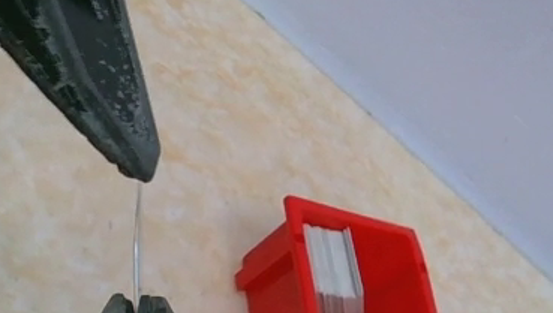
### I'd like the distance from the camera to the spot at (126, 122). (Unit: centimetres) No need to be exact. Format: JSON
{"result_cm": 14}

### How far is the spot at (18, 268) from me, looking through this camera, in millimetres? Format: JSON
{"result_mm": 392}

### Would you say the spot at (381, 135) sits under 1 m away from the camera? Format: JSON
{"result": true}

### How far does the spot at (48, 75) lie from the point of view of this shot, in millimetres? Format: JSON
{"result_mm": 124}

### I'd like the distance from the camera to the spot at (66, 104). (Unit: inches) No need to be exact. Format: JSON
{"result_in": 5}

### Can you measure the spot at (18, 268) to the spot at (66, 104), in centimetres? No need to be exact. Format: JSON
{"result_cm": 30}

